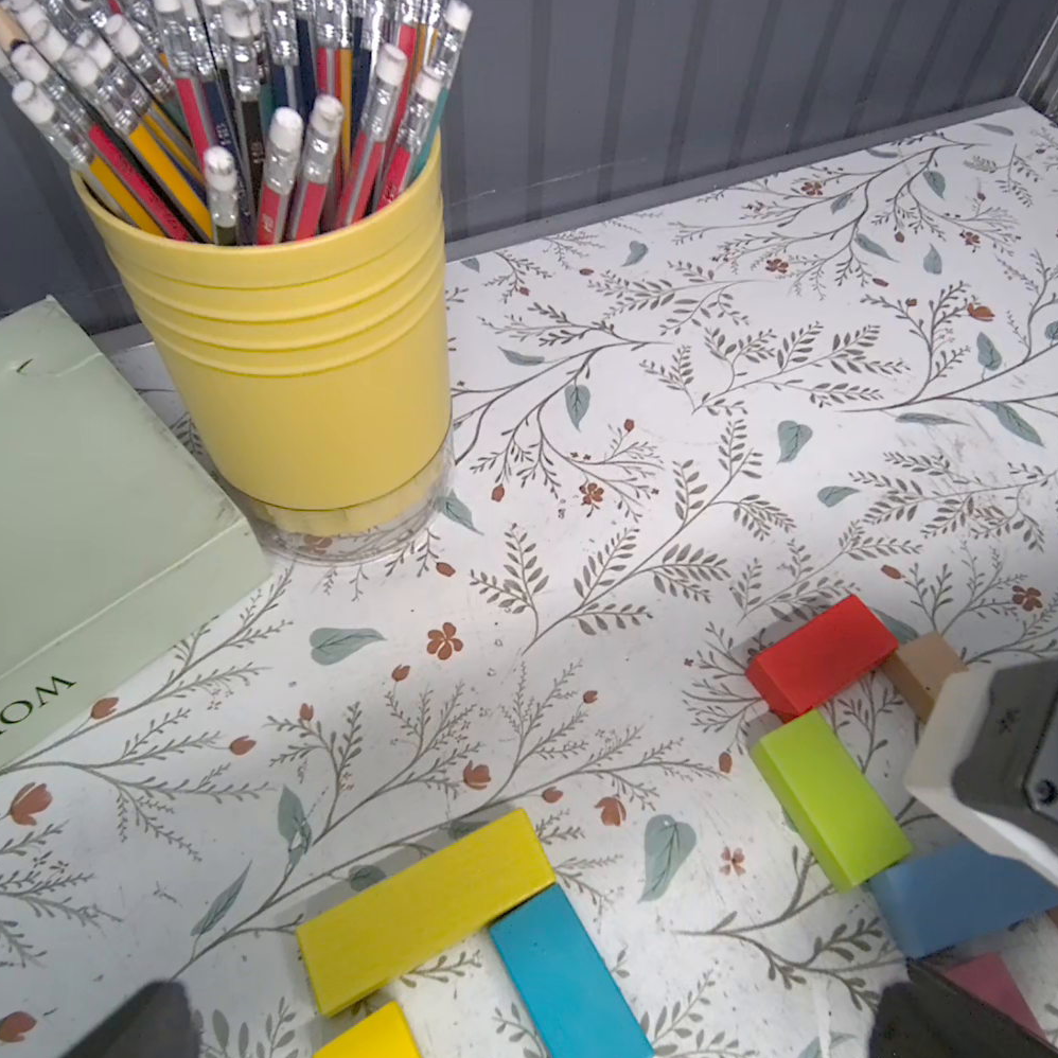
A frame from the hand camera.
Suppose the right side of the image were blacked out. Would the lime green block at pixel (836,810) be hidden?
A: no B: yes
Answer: B
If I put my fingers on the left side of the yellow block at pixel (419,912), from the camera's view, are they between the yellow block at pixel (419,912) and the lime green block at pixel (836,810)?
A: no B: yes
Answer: A
